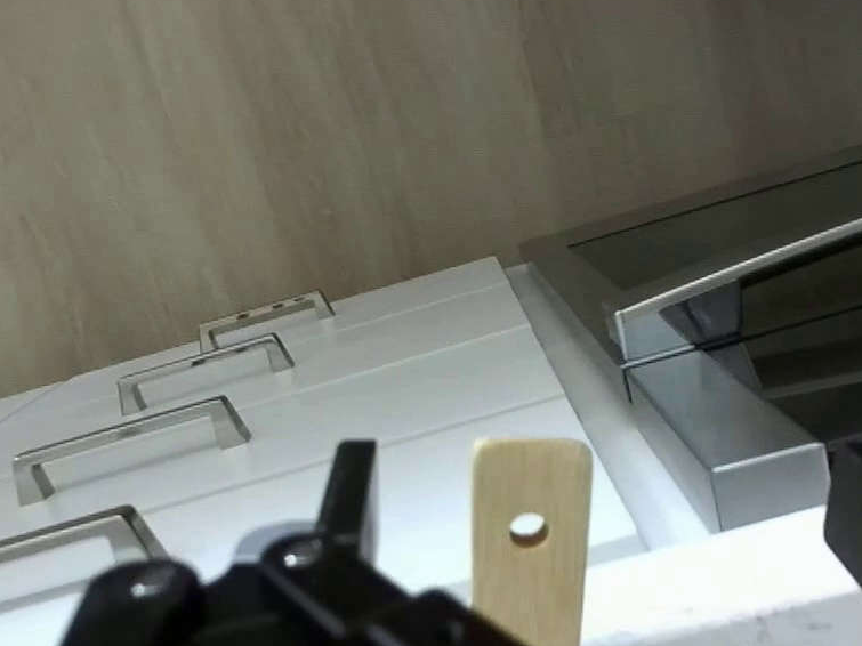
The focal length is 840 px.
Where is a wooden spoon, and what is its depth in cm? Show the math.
Location: (532, 501)
Edge pixels: (471, 546), (587, 552)
Size in the image = sqrt((587 - 471)^2 + (552 - 546)^2) = 116 px
Actual size: about 2.4 cm
Depth = focal length * actual size / size in the image = 840 * 2.4 / 116 = 17.4 cm
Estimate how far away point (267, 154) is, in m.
1.099
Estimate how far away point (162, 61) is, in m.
1.069
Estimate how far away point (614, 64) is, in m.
1.068
